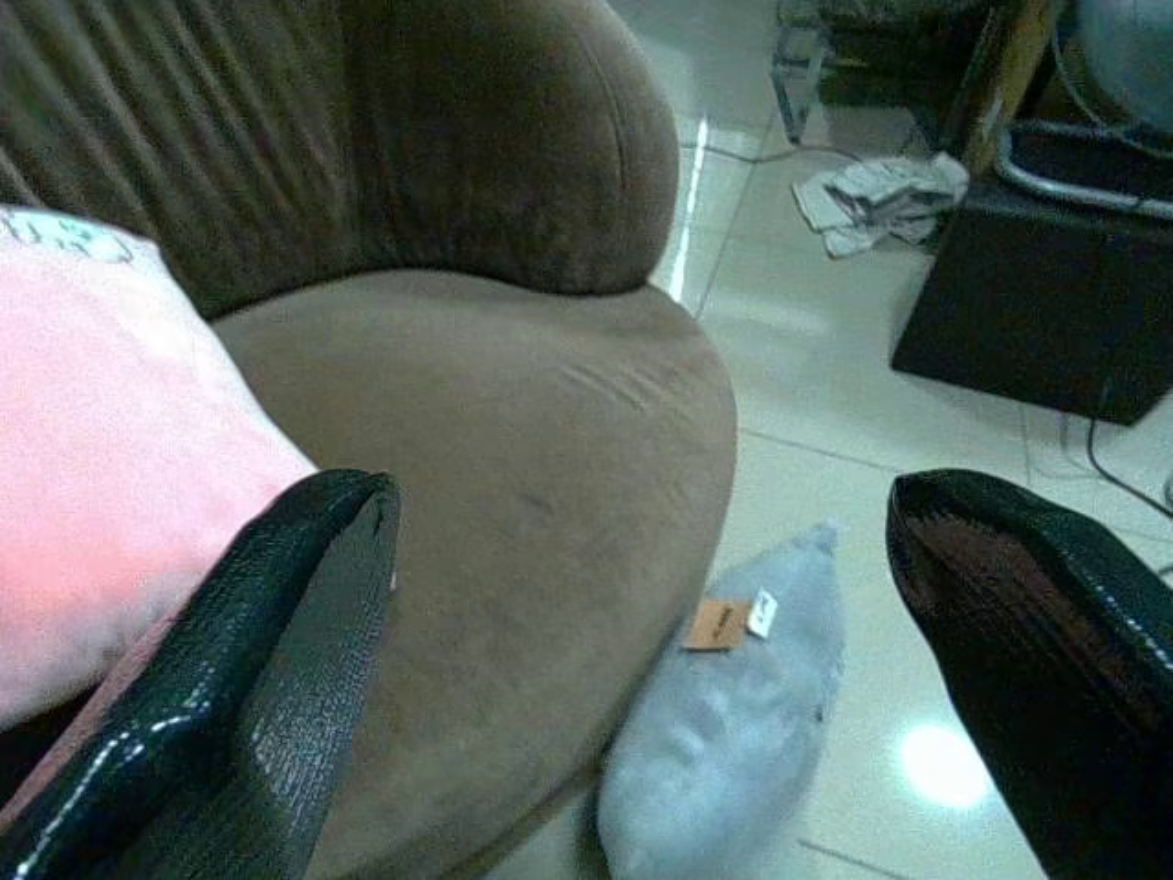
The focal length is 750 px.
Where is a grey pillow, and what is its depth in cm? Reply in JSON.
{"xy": [726, 706], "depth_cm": 45.7}
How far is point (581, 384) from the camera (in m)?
0.617
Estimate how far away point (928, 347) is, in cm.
113.2
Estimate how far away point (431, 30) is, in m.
0.639
